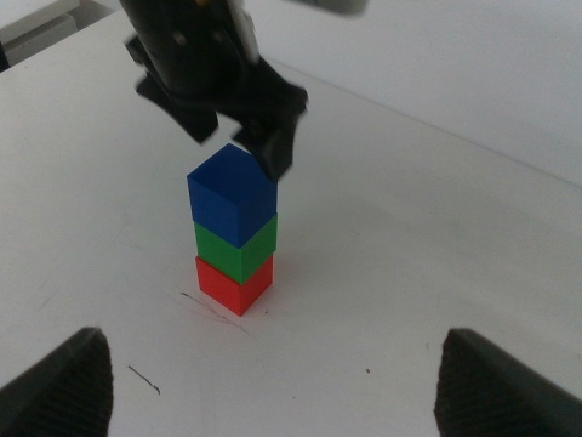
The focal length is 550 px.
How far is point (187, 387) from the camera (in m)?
0.459
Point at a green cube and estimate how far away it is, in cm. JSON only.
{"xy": [237, 261], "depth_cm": 42.9}
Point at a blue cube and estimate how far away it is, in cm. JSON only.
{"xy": [233, 193], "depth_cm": 38.4}
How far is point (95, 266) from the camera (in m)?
0.541
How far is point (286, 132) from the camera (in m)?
0.342
